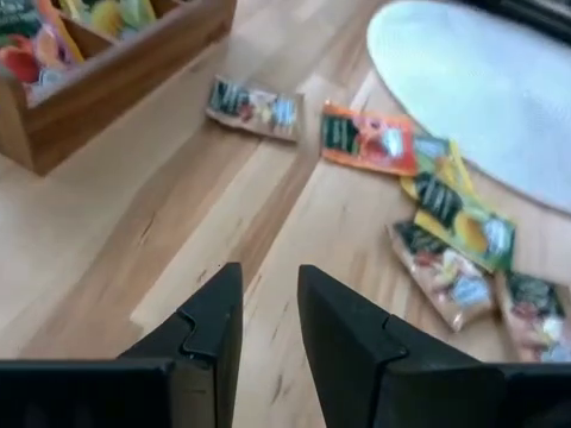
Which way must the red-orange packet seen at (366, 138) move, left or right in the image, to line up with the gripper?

Left

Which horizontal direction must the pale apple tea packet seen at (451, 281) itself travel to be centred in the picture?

Left

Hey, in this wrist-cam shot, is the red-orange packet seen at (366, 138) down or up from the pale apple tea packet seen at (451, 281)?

Up

